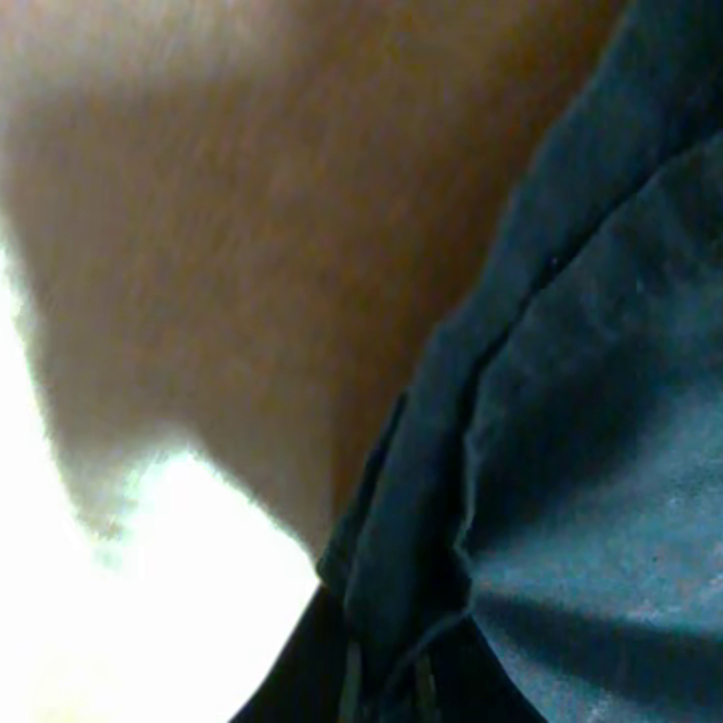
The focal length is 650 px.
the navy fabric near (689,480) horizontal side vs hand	right
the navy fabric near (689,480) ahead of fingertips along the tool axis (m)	0.008
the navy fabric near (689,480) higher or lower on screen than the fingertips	higher
